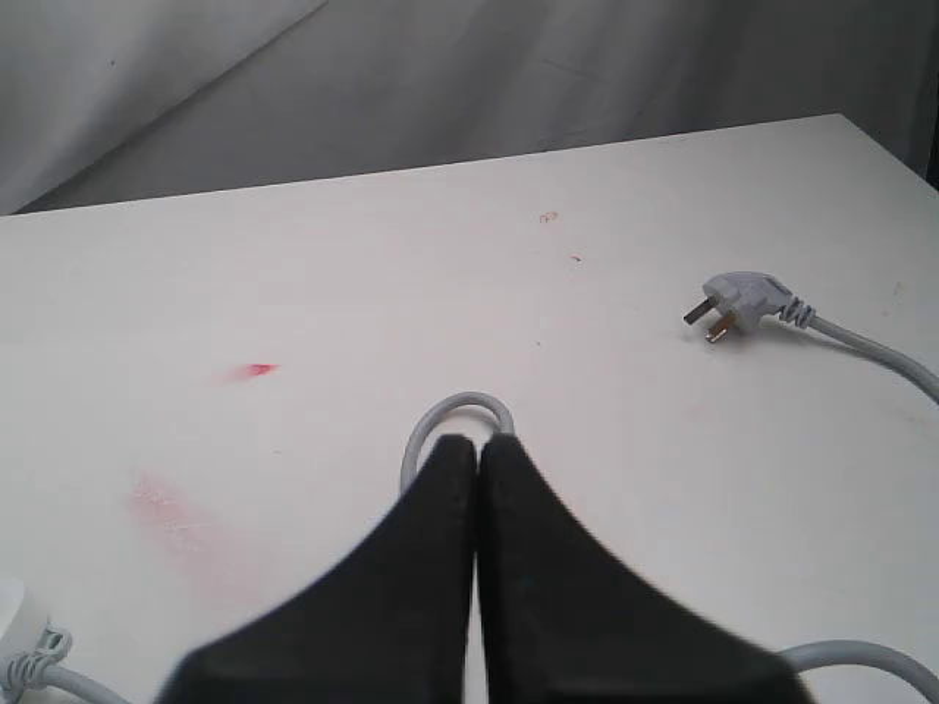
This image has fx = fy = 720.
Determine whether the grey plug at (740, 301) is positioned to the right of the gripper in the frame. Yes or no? Yes
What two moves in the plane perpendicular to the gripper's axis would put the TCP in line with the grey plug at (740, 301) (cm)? Move 15.0 centimeters to the right and 5.5 centimeters down.
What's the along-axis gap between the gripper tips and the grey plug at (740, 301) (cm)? 27.3 centimeters more.
